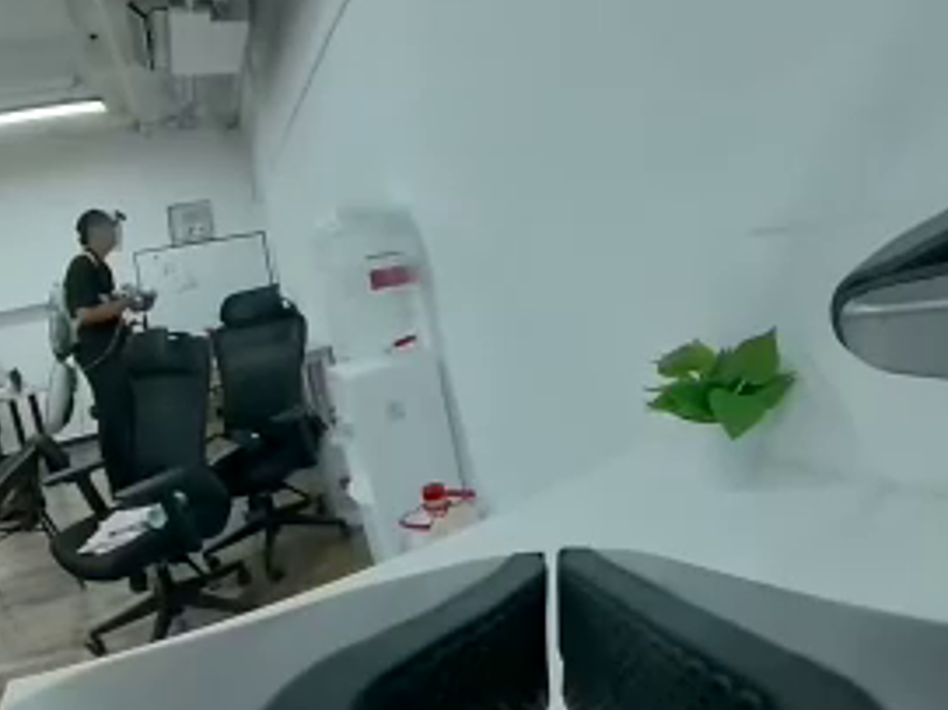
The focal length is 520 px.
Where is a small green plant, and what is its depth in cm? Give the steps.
Pixel: (729, 389)
Endpoints: (647, 399), (793, 379)
Size in the image = √((793 - 647)² + (399 - 379)²) = 147 px
True size ≈ 17.9 cm
Depth = focal length · true size / size in the image = 520 · 17.9 / 147 = 63.3 cm
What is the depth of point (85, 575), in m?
1.192
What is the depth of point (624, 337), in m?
0.866
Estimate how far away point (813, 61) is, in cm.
52.2
